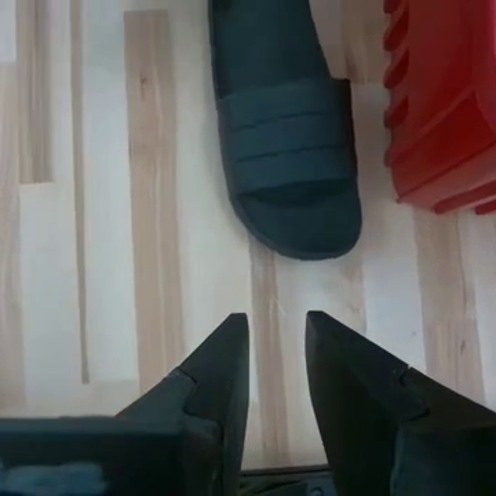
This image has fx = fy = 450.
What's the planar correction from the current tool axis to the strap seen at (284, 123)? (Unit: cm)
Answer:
2 cm to the right, then 3 cm up
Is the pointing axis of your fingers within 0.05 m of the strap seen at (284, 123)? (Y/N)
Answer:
Y
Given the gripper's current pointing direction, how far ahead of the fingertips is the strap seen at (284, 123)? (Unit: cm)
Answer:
roughly 21 cm
